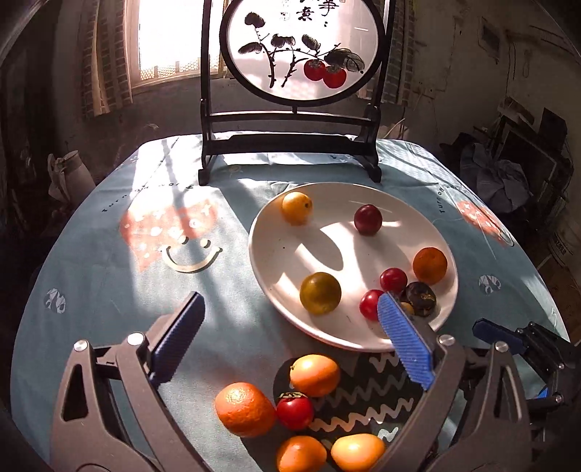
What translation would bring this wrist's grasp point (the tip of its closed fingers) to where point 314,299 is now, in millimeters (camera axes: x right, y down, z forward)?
(21, 25, 56)

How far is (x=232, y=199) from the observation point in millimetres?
335

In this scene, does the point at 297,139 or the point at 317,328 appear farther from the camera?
the point at 297,139

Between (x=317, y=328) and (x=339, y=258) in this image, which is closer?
(x=317, y=328)

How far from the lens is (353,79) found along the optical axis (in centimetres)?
33.8

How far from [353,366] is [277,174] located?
0.338 metres

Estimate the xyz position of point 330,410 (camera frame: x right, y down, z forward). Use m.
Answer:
(0.034, 0.153, 0.143)

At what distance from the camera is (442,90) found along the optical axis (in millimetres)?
881

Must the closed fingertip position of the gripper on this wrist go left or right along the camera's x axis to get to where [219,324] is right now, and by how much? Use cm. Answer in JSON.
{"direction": "left", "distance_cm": 6.9}

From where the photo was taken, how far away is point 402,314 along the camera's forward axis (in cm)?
8.7

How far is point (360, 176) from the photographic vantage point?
0.448 metres

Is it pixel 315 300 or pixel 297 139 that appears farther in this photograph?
pixel 297 139

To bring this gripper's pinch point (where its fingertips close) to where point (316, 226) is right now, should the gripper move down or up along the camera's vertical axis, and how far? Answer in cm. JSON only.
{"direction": "up", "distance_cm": 4.0}

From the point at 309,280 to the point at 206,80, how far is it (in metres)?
0.383

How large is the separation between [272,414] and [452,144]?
1.419 m

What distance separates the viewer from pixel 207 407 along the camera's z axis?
0.434ft

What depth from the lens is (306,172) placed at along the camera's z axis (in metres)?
0.427

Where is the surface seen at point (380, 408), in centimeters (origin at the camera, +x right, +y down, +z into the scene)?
(8.1, 15.9, 14.0)

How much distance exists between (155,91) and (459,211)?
4.002 ft

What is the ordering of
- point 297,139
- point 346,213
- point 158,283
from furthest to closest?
1. point 297,139
2. point 346,213
3. point 158,283

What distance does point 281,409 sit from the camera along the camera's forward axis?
126 millimetres

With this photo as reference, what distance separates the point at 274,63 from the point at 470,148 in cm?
108.1

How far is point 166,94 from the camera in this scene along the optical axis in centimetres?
77.9

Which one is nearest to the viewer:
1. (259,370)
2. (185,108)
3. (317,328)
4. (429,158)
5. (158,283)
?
(259,370)

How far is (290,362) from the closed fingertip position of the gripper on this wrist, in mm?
93

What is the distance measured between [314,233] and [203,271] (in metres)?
0.147

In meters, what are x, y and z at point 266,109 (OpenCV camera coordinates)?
(-0.111, -0.552, 0.913)
